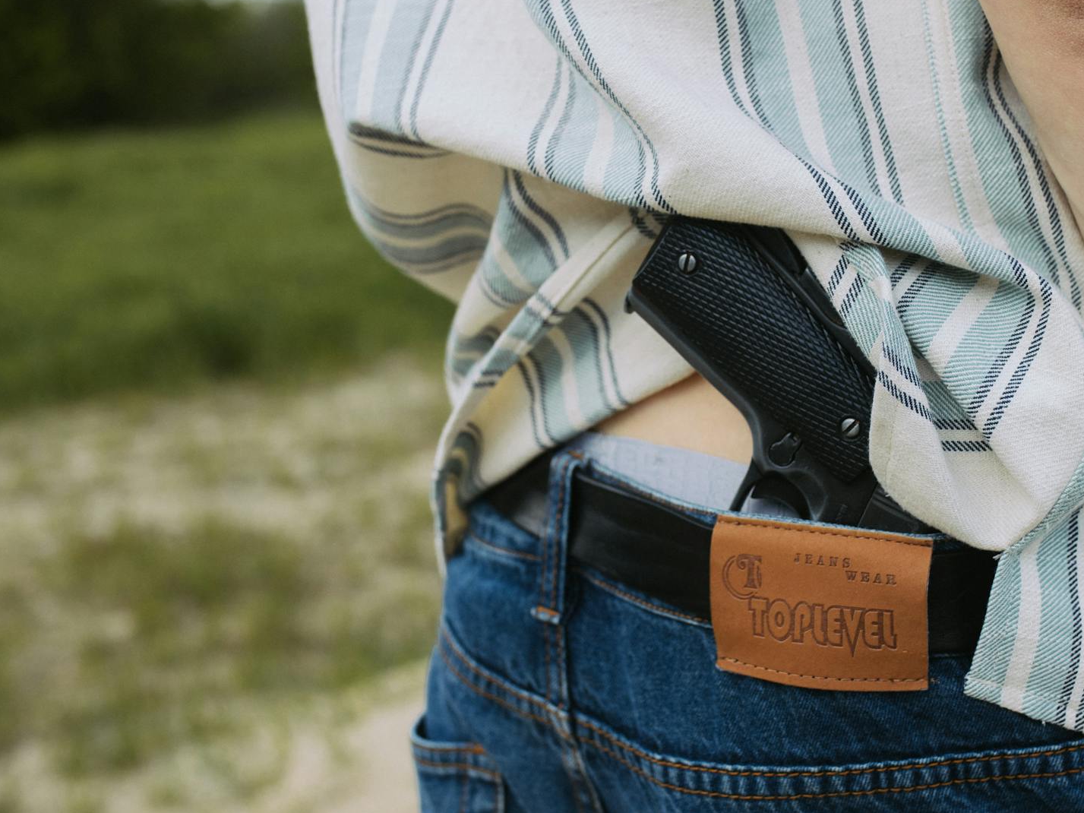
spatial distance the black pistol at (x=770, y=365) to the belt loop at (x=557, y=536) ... 10 cm
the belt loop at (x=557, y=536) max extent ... 6 cm
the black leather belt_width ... 3 cm
